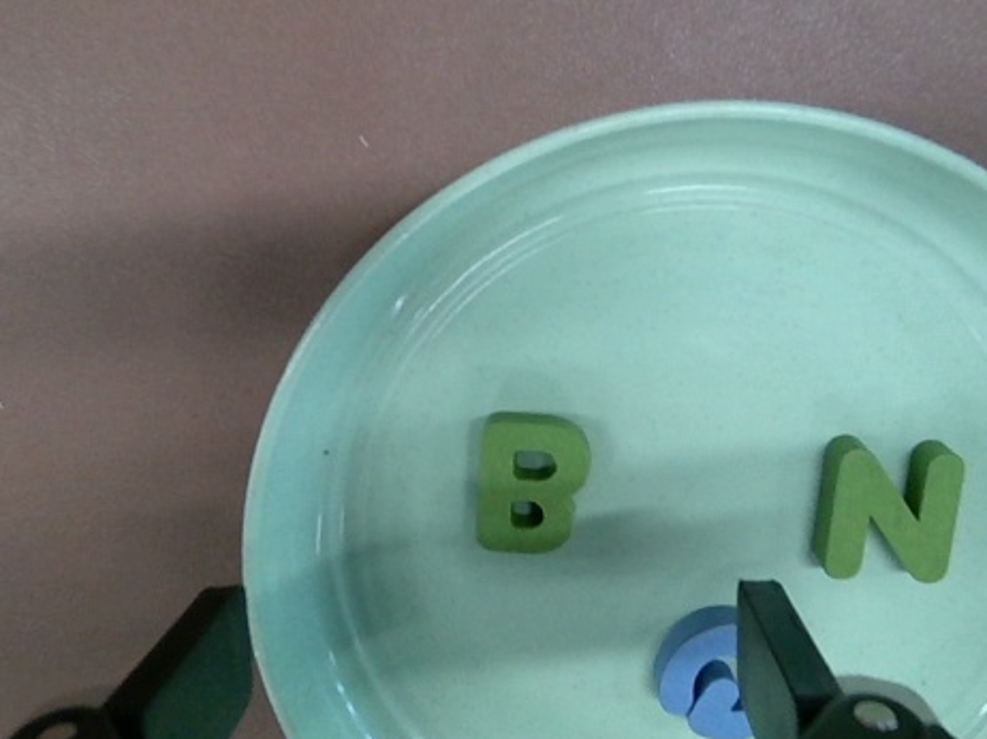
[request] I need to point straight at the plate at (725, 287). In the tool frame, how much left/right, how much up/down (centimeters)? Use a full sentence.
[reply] It's 5.1 cm to the right and 5.9 cm up in the gripper's frame.
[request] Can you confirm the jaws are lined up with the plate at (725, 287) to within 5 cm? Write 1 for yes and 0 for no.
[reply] 0
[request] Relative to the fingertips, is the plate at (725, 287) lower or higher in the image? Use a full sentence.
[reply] The plate at (725, 287) is higher in the image.
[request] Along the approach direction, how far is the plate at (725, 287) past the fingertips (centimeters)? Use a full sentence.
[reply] Projected onto the approach axis, the distance from the fingertips to the plate at (725, 287) comes to 2.6 cm.
